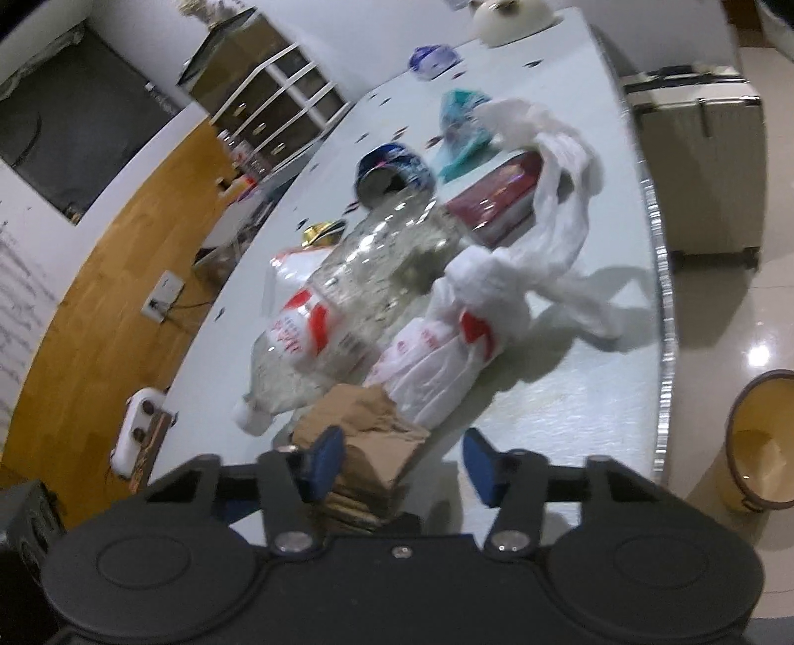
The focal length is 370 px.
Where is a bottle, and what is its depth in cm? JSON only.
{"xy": [329, 328], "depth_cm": 24.6}
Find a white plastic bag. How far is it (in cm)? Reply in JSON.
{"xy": [478, 312], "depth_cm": 18.7}
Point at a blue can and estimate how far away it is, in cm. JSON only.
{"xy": [390, 168], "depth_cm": 34.2}
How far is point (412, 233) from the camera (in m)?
0.25
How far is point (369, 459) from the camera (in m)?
0.17
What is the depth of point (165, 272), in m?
1.07
